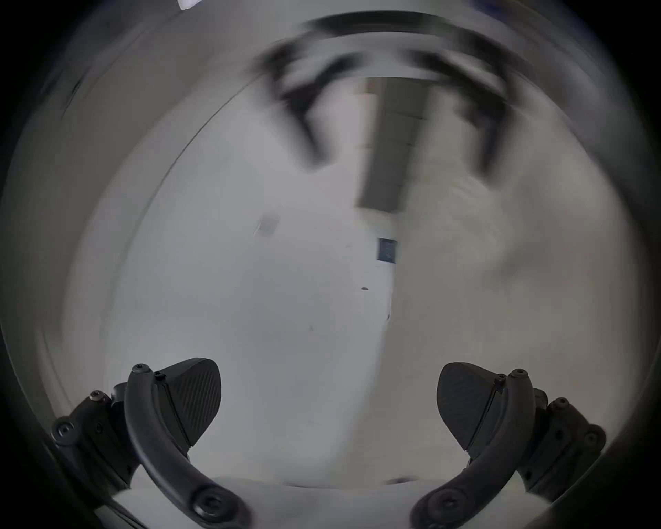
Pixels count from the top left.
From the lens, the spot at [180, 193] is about 1499 mm away.
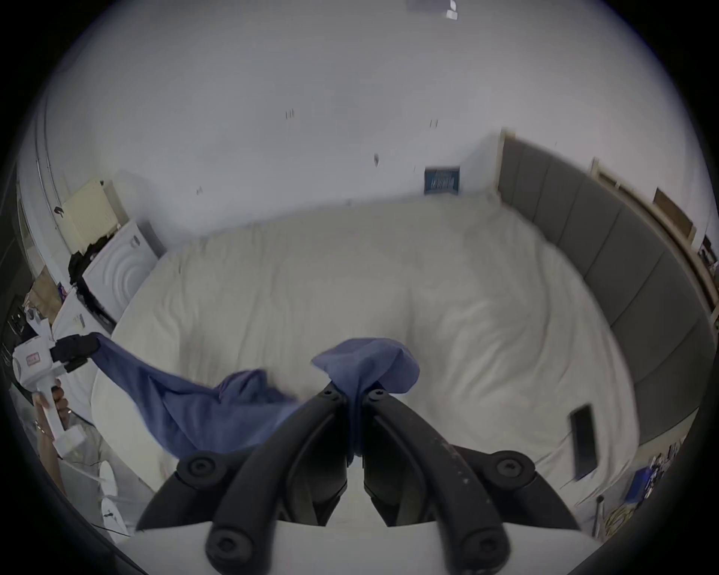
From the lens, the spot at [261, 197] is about 952 mm away.
